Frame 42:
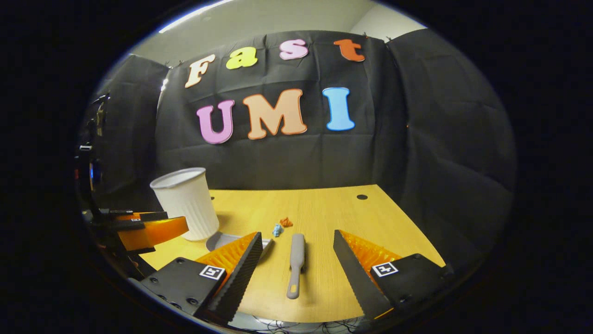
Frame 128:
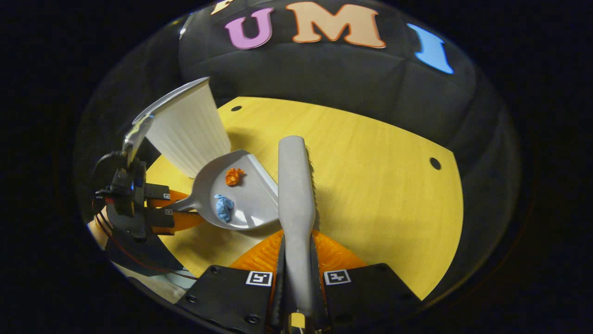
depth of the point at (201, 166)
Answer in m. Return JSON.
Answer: {"answer_m": 0.308}
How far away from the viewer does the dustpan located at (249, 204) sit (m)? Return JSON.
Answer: {"answer_m": 0.286}
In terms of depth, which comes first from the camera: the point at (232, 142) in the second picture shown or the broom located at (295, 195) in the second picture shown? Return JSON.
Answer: {"answer": "broom located at (295, 195) in the second picture shown"}
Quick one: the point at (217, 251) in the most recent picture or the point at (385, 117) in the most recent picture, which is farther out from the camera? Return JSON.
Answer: {"answer": "point at (385, 117) in the most recent picture"}
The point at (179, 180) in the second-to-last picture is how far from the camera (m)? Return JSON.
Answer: {"answer_m": 0.419}
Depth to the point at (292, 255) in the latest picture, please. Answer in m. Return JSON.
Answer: {"answer_m": 0.100}
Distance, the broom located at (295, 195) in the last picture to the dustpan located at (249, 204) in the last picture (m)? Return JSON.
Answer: {"answer_m": 0.184}
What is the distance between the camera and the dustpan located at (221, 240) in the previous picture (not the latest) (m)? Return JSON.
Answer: {"answer_m": 0.403}
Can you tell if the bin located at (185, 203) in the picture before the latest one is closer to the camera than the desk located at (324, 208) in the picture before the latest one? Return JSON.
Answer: {"answer": true}
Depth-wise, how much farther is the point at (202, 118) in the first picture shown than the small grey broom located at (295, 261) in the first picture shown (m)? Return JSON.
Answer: {"answer_m": 0.505}
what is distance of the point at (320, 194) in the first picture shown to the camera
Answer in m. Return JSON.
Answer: {"answer_m": 0.701}
